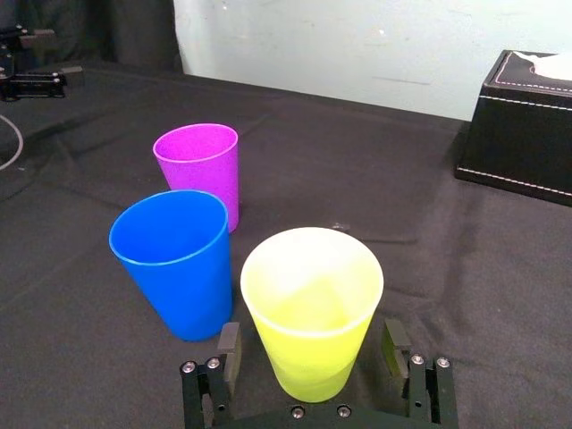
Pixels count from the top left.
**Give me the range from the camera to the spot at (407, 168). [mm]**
377

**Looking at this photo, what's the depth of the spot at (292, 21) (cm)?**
78.2

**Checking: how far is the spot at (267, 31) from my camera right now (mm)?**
829

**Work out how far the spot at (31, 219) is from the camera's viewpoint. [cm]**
33.5

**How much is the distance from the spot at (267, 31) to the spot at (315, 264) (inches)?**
31.4

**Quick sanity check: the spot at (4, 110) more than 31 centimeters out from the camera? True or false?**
True

